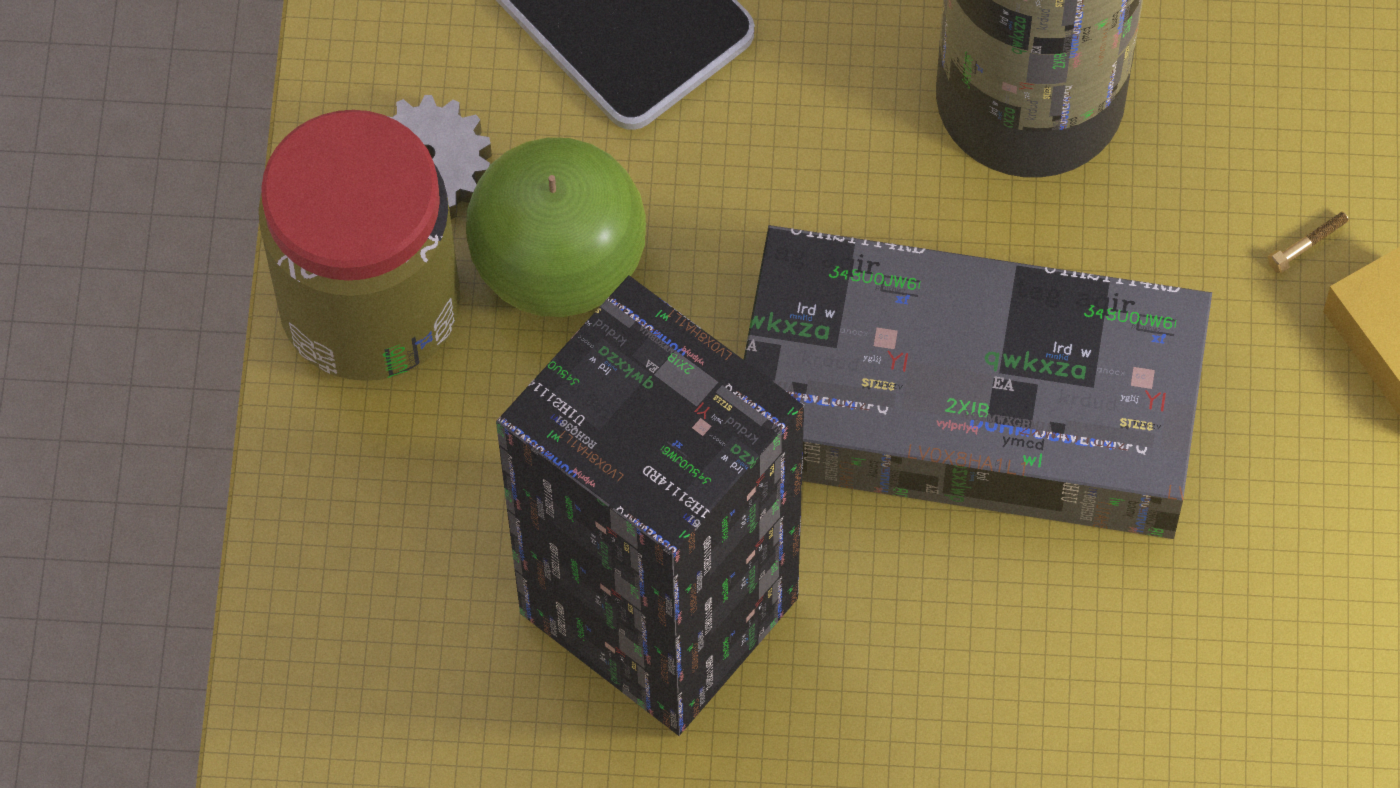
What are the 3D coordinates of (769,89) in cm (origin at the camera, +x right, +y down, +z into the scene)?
(2.8, -12.2, 179.7)

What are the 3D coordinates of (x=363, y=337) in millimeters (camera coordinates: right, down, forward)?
(-128, -21, 1704)

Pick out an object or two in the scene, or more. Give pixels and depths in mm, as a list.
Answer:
- bolt (1305, 243): 1761 mm

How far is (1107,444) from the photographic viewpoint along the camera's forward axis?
5.544ft

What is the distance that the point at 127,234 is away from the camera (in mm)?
2517

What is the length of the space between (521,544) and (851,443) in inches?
5.50

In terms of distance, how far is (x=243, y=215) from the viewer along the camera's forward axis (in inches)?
99.25

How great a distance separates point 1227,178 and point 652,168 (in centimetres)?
22.8

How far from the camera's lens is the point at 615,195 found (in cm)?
171.5

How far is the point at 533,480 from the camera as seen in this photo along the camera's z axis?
1.562 metres

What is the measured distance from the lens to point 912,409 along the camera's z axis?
1696 millimetres

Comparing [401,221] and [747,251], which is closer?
[401,221]

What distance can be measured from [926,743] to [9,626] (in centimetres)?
86.8

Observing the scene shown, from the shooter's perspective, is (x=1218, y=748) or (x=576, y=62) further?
(x=576, y=62)

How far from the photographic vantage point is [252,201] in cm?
252.4

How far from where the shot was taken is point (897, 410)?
1.696m

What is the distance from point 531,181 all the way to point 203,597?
77.0 cm

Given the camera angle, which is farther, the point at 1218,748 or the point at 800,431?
the point at 1218,748
